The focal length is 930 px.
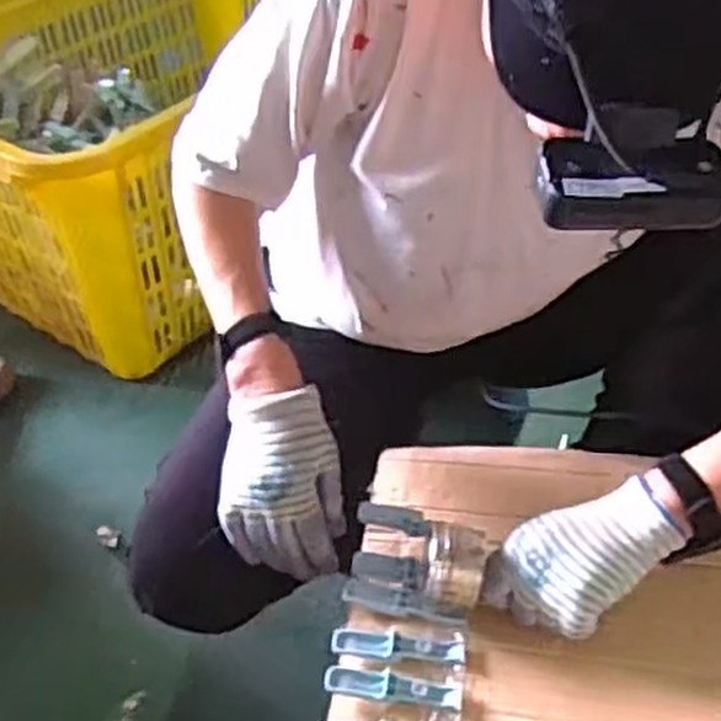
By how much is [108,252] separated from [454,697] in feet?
2.62

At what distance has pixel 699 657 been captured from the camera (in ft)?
2.30

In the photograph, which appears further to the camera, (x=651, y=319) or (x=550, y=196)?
(x=651, y=319)

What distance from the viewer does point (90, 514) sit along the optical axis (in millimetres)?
1246

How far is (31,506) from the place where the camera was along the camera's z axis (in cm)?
122.9

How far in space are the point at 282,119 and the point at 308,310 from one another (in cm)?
23.1

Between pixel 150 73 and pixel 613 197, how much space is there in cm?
150.0

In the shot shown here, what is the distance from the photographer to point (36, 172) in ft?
3.69

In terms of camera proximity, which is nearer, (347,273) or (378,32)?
(378,32)

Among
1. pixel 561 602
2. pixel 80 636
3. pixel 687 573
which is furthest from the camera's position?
pixel 80 636

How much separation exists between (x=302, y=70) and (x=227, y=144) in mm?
105

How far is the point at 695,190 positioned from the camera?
0.52m

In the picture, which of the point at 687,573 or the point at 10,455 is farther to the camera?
the point at 10,455

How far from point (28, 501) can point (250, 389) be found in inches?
23.71

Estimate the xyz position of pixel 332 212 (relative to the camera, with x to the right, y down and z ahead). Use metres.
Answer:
(-0.026, -0.136, 0.878)

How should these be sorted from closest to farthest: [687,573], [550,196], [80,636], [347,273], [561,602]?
[550,196]
[561,602]
[687,573]
[347,273]
[80,636]

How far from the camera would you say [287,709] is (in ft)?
3.34

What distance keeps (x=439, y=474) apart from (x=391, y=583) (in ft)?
0.44

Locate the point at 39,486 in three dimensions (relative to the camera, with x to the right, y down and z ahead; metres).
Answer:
(-0.436, 0.172, 1.251)

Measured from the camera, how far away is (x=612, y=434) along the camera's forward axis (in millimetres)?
931

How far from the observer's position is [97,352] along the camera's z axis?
1339 millimetres

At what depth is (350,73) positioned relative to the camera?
72.0cm

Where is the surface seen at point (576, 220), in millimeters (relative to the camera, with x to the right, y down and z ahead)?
(115, -74, 509)
